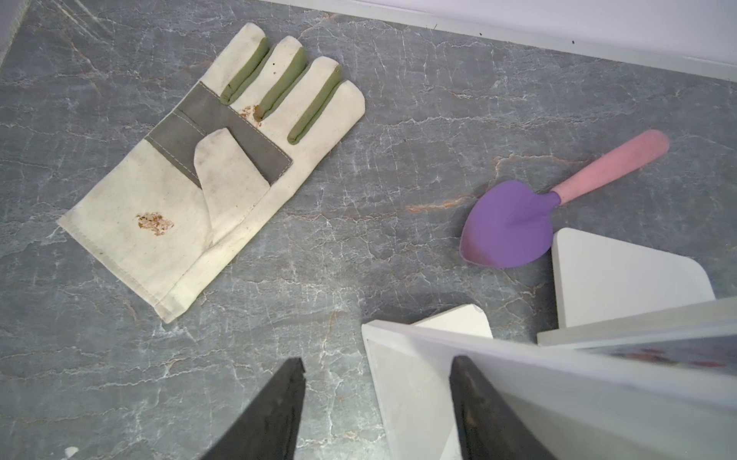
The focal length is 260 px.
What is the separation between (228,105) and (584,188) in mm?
344

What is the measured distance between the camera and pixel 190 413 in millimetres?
203

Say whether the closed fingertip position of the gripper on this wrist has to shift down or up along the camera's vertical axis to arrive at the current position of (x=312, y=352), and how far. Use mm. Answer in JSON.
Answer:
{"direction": "down", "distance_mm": 49}

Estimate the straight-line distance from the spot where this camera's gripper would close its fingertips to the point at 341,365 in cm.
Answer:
13.7

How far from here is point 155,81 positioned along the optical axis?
252 millimetres

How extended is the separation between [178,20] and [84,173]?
169 millimetres

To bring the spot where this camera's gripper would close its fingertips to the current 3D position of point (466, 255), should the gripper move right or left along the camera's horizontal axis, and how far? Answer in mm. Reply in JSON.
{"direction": "right", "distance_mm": 82}

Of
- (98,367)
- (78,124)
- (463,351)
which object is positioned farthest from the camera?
(78,124)

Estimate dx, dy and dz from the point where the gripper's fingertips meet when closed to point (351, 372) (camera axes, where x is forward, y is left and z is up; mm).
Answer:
(121, 17, -64)

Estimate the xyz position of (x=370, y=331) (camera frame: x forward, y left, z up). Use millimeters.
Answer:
(196, 1, -75)

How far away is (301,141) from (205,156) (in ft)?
0.283

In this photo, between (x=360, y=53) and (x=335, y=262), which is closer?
(x=335, y=262)

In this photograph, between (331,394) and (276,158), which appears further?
(276,158)

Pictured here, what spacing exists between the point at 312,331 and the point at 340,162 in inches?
5.72

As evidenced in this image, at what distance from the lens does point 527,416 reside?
0.071 meters

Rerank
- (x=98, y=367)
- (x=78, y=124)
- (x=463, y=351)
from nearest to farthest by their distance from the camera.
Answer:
(x=463, y=351) < (x=98, y=367) < (x=78, y=124)

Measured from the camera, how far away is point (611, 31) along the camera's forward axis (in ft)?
0.964

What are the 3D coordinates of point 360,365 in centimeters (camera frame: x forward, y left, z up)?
(21.8, 1.0, -11.0)

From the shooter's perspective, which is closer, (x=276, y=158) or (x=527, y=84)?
(x=276, y=158)

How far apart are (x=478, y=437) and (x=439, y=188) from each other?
0.202m

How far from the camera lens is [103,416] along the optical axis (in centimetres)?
19.9

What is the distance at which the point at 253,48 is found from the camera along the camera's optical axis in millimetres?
252

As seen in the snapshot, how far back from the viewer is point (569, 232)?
0.242 m

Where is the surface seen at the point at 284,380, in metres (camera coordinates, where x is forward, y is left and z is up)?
(0.079, 0.027, -0.044)

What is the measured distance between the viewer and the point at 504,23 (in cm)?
29.4

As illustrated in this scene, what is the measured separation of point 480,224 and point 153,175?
0.294 m

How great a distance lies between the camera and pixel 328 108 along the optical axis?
9.75 inches
